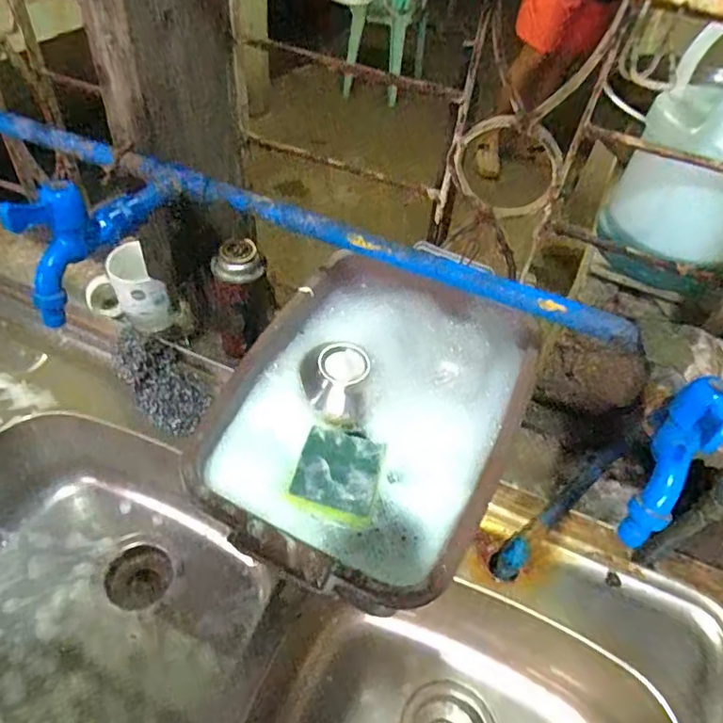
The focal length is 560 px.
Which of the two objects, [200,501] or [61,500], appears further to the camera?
[61,500]

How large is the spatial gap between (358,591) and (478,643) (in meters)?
0.32

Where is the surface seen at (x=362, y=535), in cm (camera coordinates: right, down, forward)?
(0.1, 14.6, 47.3)

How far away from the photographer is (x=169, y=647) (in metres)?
0.67

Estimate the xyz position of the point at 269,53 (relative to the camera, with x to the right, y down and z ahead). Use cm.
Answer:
(-9.8, -32.8, 60.0)

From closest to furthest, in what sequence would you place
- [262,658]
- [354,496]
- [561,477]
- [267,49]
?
1. [354,496]
2. [262,658]
3. [267,49]
4. [561,477]

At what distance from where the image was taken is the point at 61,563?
716 mm

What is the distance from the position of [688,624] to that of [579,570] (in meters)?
0.11

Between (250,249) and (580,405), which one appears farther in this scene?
(580,405)

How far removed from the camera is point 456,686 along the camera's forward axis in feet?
2.21

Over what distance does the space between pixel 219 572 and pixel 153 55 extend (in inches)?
23.21

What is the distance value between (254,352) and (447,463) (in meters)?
0.21

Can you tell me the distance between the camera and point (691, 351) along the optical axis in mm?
417

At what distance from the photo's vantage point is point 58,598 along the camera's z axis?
2.262 feet

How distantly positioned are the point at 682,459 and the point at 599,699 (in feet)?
1.37

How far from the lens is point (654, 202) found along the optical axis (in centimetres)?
57.3

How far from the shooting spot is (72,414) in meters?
0.69

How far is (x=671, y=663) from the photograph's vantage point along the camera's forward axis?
22.59 inches

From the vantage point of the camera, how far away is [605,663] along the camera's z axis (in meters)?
0.58

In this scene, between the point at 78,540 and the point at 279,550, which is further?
the point at 78,540

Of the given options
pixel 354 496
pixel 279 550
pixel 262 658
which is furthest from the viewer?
pixel 262 658

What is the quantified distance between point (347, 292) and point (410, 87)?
216 millimetres

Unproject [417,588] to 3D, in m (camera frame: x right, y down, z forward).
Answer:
(0.041, 0.167, 0.415)
